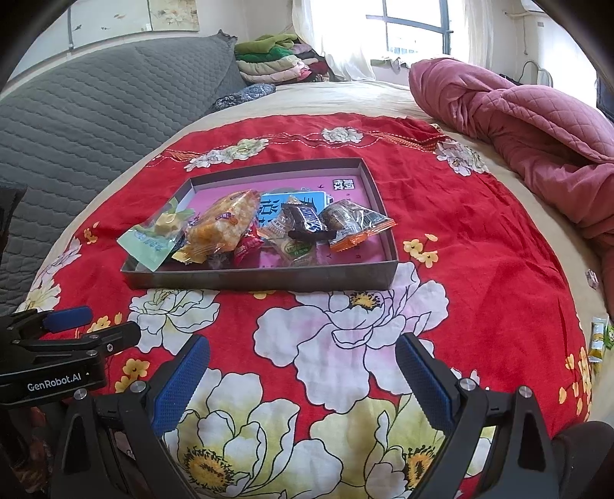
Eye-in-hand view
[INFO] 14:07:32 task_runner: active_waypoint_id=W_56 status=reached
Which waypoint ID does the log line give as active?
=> W_56
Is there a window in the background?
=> Yes, there is.
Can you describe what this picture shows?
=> Your two black grippers with blue pads reach over a bed with a red floral cover, where a shallow tray holds several wrapped packets, with a quilted grey headboard, a pink quilt and a stack of folded fabrics around it.
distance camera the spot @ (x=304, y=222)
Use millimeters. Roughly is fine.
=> Approximately 205 millimetres.
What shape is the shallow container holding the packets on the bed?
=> Rectangular
